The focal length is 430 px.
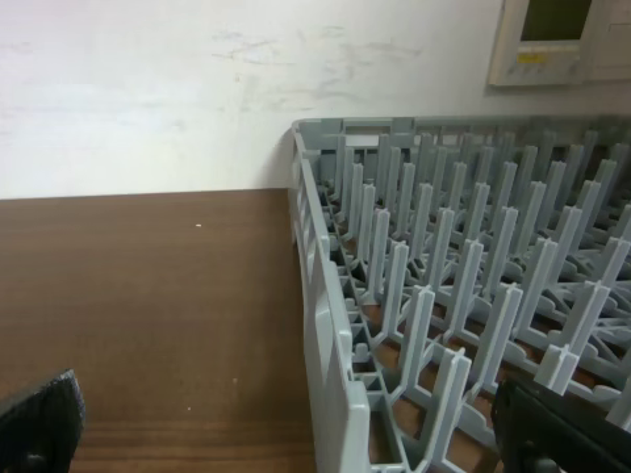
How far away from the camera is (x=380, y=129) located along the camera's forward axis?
58.4 centimetres

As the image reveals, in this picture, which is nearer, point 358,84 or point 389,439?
point 389,439

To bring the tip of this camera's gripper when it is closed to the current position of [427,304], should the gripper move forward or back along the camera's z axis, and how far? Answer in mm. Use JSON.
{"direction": "forward", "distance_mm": 165}

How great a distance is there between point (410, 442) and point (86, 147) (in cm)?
53.0

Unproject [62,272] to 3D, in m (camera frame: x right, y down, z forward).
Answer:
(-0.264, 0.038, 0.424)

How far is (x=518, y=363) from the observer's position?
1.079 ft

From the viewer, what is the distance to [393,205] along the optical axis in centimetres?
57.6

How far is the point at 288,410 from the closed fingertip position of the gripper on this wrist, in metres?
0.216

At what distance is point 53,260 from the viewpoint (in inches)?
17.34

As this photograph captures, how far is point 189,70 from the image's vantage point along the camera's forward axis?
1.729 ft

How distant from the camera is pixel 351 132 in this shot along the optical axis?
1.898ft

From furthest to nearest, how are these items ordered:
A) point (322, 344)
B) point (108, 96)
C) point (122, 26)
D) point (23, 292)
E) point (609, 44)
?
1. point (609, 44)
2. point (108, 96)
3. point (122, 26)
4. point (23, 292)
5. point (322, 344)

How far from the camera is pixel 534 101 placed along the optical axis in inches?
24.62

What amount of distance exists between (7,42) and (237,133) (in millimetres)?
296

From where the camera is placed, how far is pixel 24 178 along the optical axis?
1.843 feet

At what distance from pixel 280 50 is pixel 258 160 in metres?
0.148

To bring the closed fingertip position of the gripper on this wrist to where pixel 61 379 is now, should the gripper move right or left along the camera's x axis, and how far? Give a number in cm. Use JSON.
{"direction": "left", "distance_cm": 4.4}

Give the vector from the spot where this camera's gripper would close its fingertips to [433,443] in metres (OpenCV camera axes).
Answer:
(0.073, 0.082, 0.150)

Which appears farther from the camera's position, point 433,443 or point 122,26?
point 122,26

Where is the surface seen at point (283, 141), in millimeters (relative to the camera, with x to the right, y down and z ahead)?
(-45, -132, 590)

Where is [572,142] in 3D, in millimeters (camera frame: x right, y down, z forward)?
(340, -125, 591)

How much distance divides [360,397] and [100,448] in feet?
0.619

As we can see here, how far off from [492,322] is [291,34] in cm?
41.7

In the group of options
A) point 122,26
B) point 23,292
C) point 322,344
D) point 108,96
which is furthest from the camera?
point 108,96

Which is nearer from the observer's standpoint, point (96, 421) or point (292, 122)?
point (96, 421)

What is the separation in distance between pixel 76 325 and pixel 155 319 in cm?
6.8

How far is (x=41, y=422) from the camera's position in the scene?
7.6 cm
